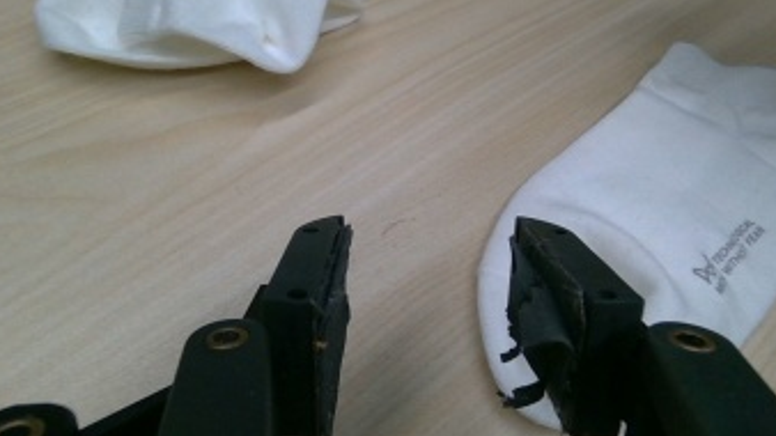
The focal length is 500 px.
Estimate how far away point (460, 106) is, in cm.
18.4
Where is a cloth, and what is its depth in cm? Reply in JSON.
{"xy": [710, 180], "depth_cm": 18.1}
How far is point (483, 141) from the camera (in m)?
0.177
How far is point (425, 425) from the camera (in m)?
0.124
